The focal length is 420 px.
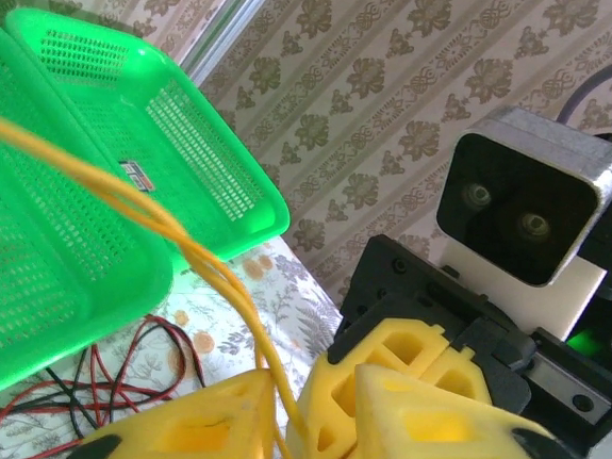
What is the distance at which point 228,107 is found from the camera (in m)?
0.823

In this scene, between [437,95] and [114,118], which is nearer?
[114,118]

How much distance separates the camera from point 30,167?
1.364ft

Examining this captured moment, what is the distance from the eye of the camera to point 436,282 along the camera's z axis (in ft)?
0.492

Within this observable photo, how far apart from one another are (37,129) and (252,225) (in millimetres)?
308

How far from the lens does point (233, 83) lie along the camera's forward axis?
80.8 cm

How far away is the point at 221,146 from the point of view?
2.137 feet

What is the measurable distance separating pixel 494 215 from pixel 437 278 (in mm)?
36

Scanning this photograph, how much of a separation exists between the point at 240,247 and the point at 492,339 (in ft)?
1.251

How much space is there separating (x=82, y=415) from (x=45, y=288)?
124mm

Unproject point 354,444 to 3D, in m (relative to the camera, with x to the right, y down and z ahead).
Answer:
(0.013, 0.055, 0.105)

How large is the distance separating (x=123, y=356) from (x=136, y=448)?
0.388 meters

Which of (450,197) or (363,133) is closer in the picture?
(450,197)

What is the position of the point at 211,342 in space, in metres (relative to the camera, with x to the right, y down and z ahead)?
(-0.114, 0.135, 0.495)

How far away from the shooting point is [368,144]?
2.388ft

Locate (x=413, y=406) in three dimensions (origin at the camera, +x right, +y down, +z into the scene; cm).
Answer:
(1.9, 3.1, 7.1)

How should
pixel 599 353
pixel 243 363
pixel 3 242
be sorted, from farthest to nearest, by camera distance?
pixel 243 363 > pixel 3 242 > pixel 599 353

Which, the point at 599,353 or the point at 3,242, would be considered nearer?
the point at 599,353

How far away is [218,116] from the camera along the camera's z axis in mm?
655

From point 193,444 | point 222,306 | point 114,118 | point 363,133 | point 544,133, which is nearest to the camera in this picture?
point 193,444

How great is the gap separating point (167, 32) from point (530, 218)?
74.6cm

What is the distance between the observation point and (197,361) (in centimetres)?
45.7

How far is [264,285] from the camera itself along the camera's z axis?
0.639 metres
